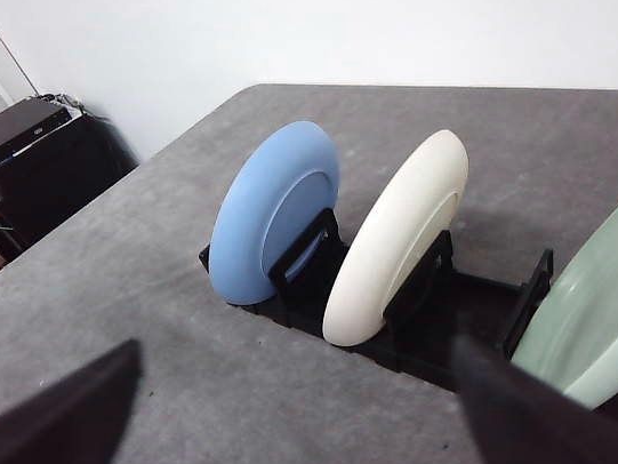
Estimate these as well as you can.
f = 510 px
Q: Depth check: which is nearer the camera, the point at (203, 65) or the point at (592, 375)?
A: the point at (592, 375)
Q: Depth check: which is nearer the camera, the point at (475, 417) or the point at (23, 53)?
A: the point at (475, 417)
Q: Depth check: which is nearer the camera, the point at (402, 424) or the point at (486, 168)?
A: the point at (402, 424)
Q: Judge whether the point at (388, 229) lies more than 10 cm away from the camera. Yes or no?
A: yes
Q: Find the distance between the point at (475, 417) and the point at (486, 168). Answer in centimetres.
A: about 56.7 cm
